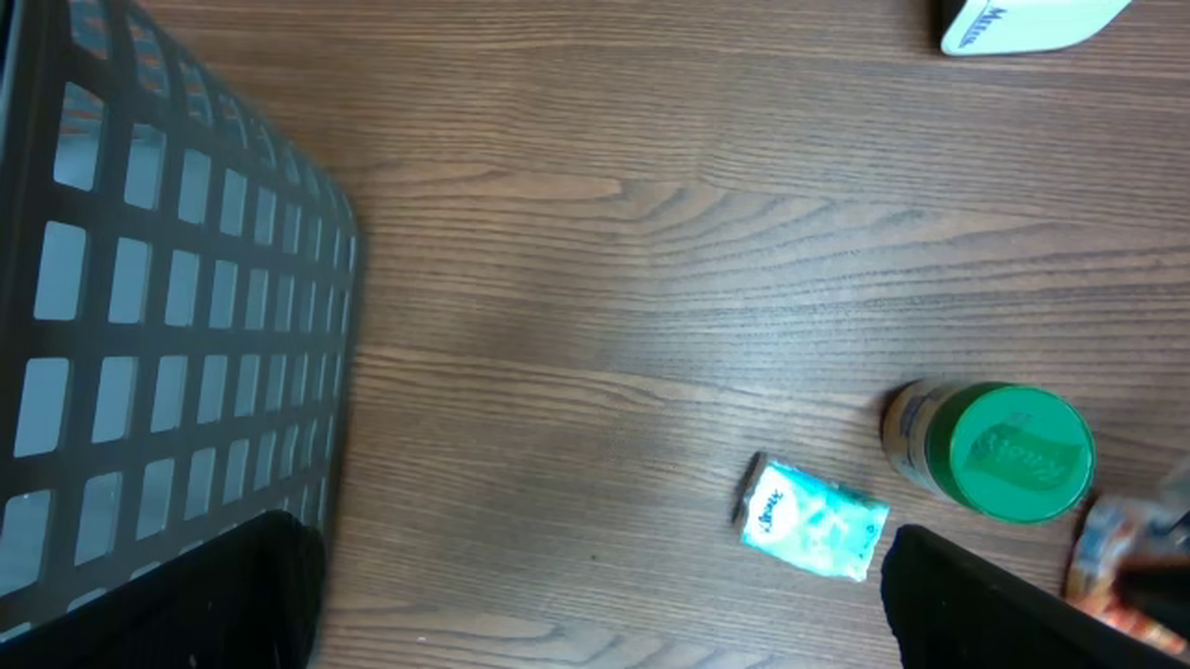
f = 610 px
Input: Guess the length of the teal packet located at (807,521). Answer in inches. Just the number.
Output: 3
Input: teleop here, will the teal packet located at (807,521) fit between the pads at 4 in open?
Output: Yes.
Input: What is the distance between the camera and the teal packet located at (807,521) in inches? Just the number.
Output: 14
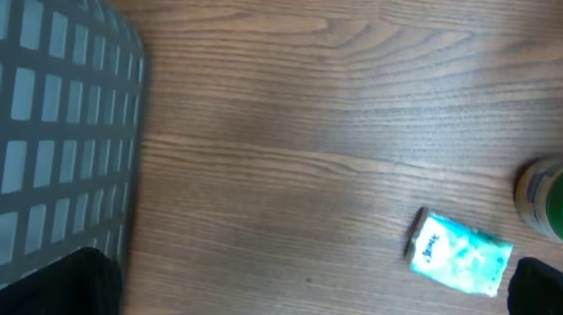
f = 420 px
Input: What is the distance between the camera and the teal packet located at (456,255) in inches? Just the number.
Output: 14
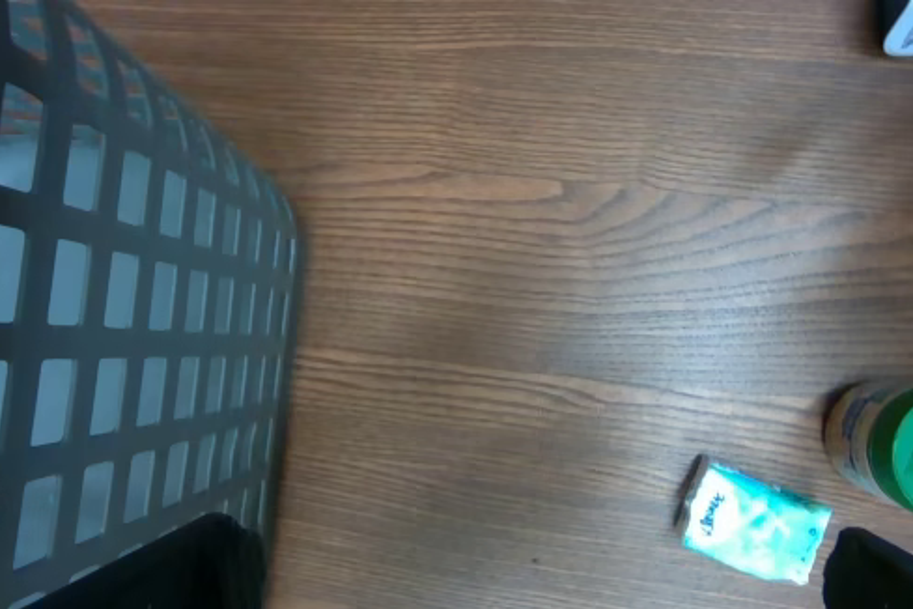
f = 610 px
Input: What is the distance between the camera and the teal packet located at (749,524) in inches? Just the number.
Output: 14
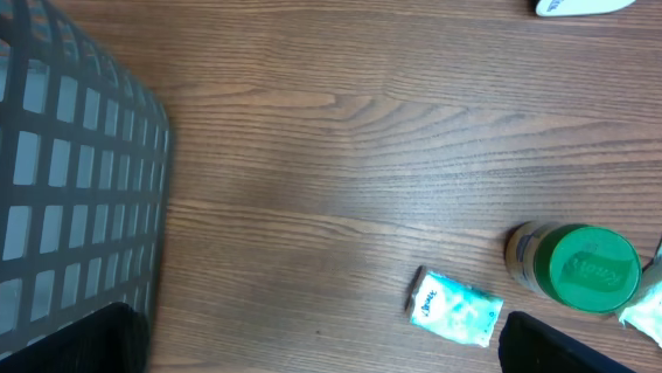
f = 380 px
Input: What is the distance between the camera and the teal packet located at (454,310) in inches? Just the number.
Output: 13
